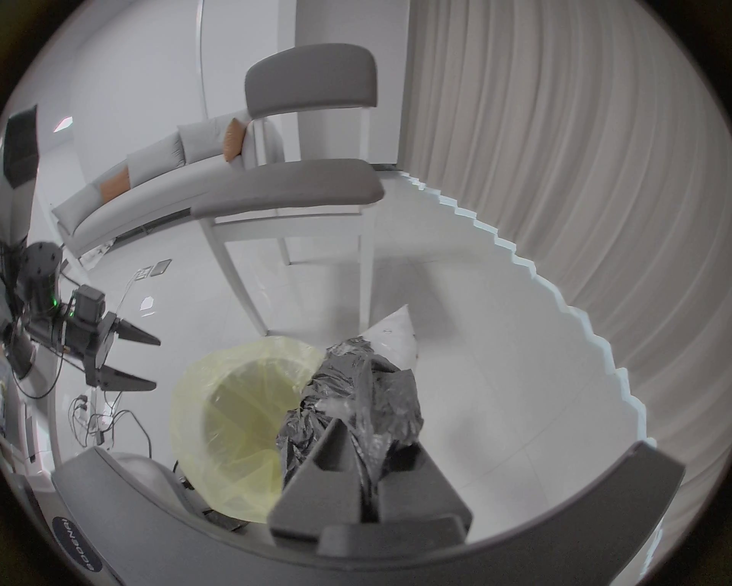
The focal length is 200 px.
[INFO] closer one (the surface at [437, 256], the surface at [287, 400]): surface at [287, 400]
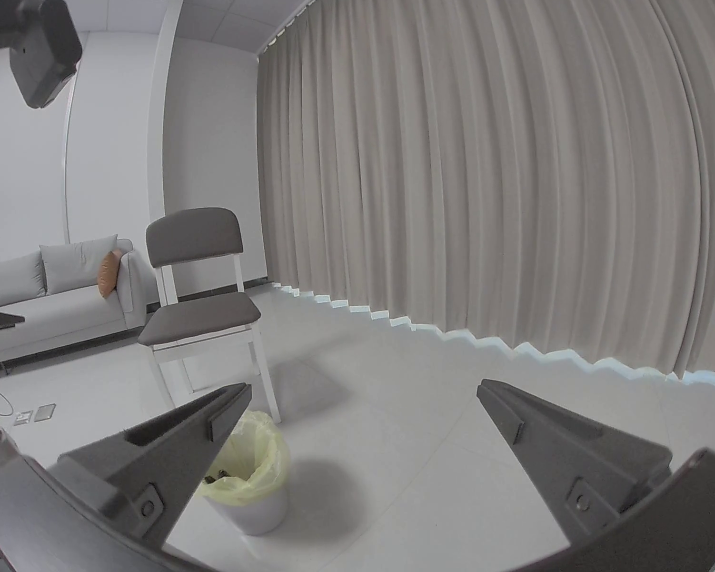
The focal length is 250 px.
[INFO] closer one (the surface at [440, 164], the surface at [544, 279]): surface at [544, 279]
